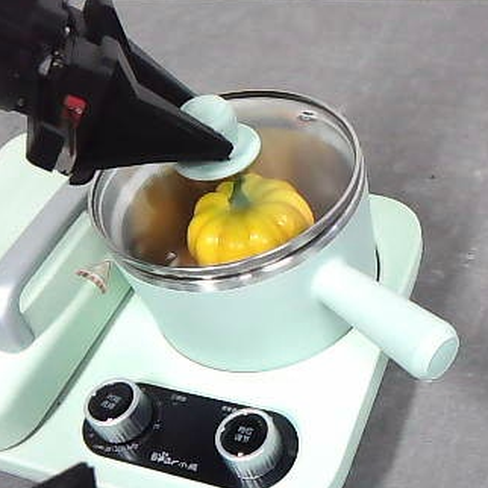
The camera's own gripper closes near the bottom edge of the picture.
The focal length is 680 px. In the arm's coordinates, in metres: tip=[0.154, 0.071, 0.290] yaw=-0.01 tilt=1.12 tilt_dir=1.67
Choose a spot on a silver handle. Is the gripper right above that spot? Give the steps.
Silver handle: at (6, 326)
Where the gripper would land: below the image
Offset right in the image ≈ -0.233 m
Offset up in the image ≈ 0.202 m
Image right, in the arm's axes = (cos(yaw), sin(yaw)) = (cos(-0.01), sin(-0.01)) = (1.000, -0.010)
Image up, in the arm's axes = (-sin(yaw), cos(yaw)) = (0.010, 1.000)
Move = offset right · image right + offset up · image up = -0.233 · (1.000, -0.010) + 0.202 · (0.010, 1.000) = (-0.231, 0.204) m
Goal = tip + move = (0.154, 0.071) + (-0.231, 0.204) = (-0.077, 0.275) m
Distance to move = √((-0.231)² + 0.204²) = 0.308 m
Lined up (within 0.02 m)? 0.308 ≥ 0.02, so no
